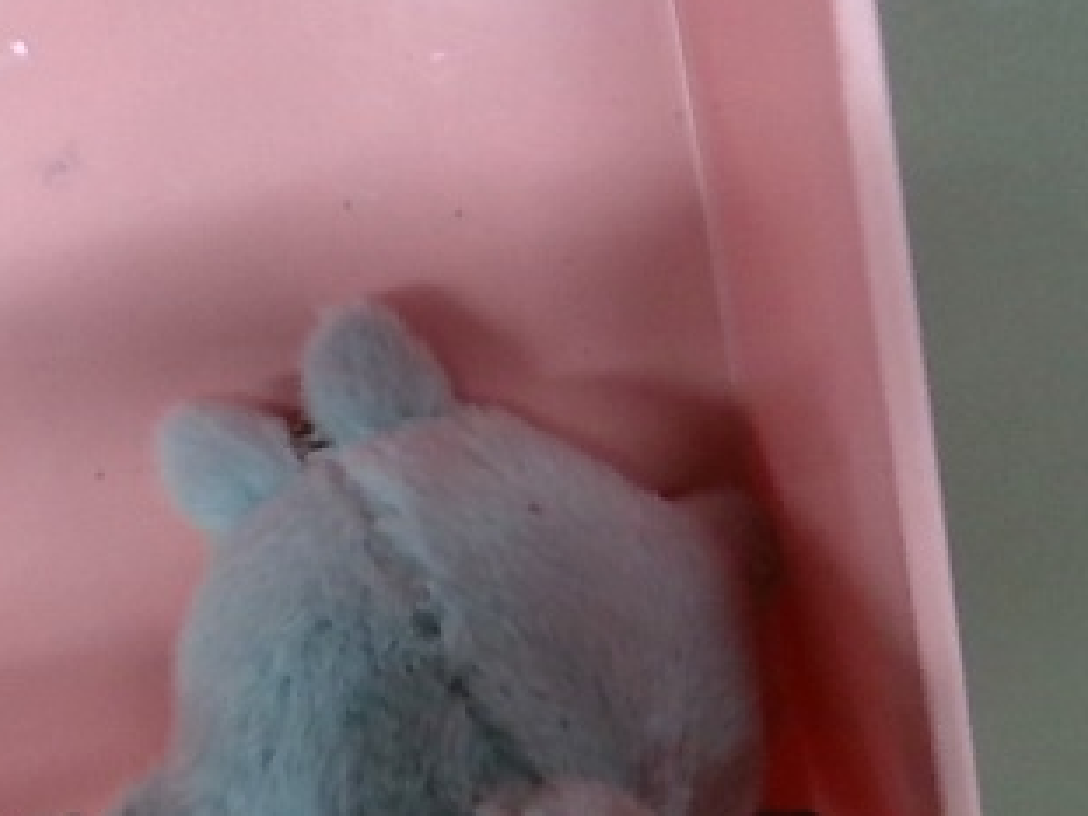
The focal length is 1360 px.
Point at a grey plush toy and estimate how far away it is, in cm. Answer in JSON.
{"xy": [456, 779], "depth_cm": 16.9}
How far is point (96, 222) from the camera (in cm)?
23.0
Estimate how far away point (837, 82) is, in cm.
13.1
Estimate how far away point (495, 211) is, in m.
0.226
